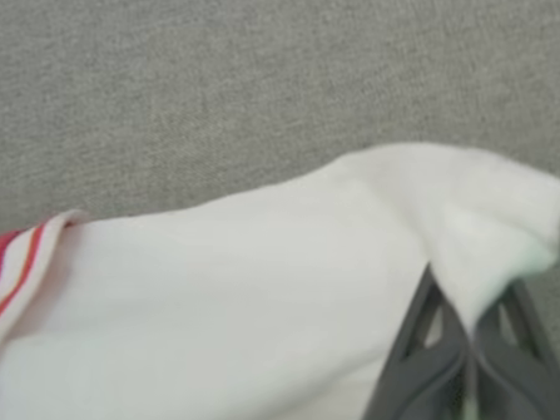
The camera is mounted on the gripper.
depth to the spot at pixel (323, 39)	19.3 cm
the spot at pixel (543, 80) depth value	16.2 cm
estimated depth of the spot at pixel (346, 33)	19.0 cm
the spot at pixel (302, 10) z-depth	20.0 cm
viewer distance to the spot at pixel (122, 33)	22.2 cm
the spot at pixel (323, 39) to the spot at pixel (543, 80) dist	6.8 cm
